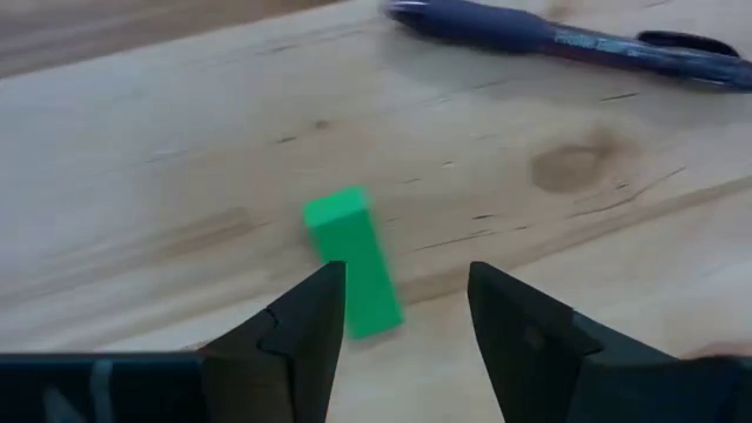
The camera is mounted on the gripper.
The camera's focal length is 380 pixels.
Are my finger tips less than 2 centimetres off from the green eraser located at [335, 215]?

nope

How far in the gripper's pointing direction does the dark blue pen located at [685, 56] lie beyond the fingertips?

about 3.2 centimetres

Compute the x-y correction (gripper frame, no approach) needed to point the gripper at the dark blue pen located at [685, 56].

right: 8.6 centimetres, then up: 6.2 centimetres

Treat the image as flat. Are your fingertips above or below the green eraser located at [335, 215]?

below

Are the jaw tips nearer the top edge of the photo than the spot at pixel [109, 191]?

nope

